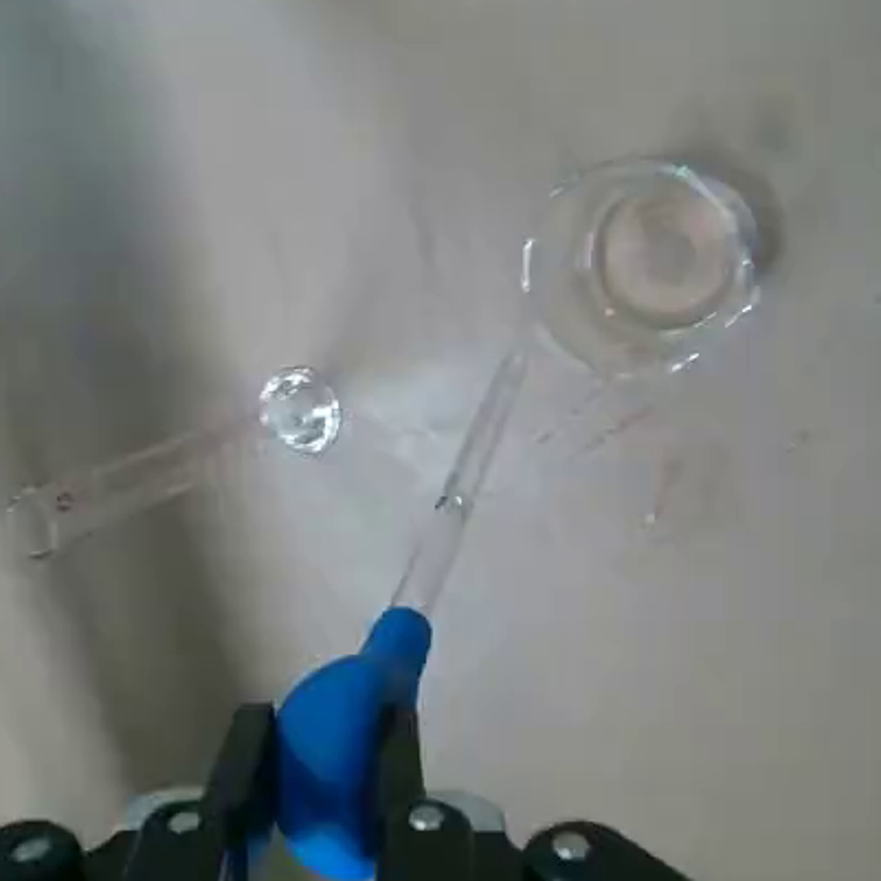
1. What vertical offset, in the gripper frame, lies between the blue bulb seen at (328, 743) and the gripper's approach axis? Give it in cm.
Up 0.7 cm.
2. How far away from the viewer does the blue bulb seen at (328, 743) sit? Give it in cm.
14.1 cm.
